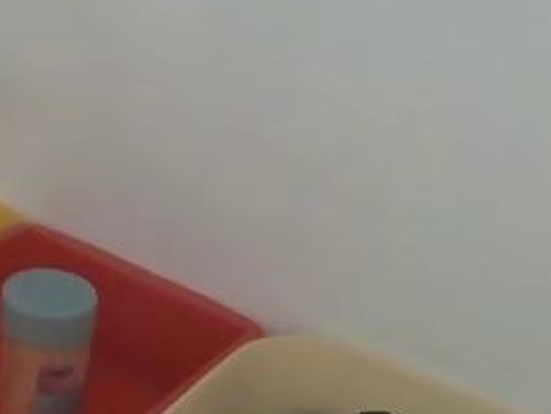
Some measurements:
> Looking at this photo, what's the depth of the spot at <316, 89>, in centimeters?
41.7 centimeters
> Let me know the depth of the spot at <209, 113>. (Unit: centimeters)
44.4 centimeters
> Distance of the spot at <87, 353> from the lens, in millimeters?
406 millimeters
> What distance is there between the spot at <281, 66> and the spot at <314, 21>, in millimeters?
29 millimeters
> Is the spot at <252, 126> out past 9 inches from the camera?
yes
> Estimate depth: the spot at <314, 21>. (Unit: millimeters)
407 millimeters
